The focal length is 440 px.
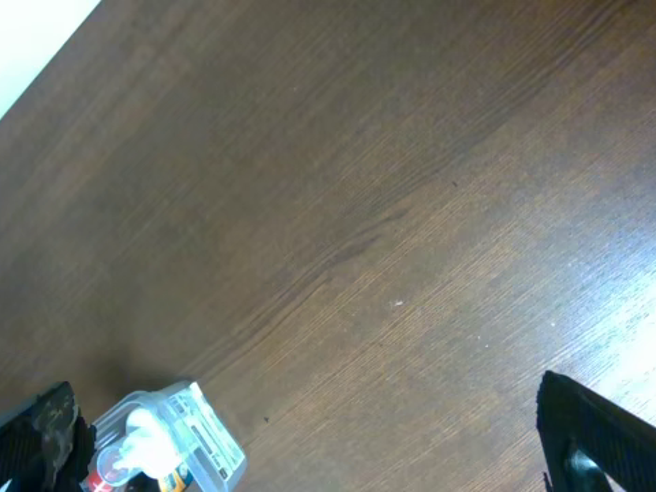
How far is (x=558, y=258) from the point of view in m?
0.410

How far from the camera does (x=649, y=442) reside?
0.229 feet

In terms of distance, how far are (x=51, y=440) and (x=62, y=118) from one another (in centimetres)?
53.1

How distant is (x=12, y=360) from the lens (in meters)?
0.498

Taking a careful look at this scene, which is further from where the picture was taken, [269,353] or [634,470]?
[269,353]

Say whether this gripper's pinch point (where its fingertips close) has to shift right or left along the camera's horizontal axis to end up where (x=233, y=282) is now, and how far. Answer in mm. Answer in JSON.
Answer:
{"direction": "left", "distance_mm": 91}

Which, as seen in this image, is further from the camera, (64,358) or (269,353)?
(64,358)

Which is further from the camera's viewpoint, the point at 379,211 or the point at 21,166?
the point at 21,166

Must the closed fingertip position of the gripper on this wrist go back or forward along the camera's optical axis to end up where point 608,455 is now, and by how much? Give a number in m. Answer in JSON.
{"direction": "back", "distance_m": 0.022}

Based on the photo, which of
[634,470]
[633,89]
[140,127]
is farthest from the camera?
[140,127]

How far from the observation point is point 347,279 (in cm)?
43.8

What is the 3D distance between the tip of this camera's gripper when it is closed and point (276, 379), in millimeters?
368

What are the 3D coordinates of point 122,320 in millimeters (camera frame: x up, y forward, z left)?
(-83, 475, 229)

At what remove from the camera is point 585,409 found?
81mm

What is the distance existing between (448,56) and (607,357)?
0.305 meters

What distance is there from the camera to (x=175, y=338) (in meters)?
0.465

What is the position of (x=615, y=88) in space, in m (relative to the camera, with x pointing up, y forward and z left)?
(0.138, 0.407, -0.250)

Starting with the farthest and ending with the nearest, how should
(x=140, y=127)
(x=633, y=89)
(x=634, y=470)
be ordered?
1. (x=140, y=127)
2. (x=633, y=89)
3. (x=634, y=470)

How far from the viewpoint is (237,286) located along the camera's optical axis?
45.6cm

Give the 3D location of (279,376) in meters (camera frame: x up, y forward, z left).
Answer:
(-0.132, 0.446, 0.050)

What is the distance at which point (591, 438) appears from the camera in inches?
3.04

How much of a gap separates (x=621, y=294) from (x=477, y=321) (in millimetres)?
120

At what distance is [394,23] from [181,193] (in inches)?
10.91

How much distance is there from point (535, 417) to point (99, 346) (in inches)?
19.52

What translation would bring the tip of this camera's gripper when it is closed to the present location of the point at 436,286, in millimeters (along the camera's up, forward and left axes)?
(-3, 331, -109)

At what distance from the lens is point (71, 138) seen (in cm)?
49.3

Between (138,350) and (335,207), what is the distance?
266 mm
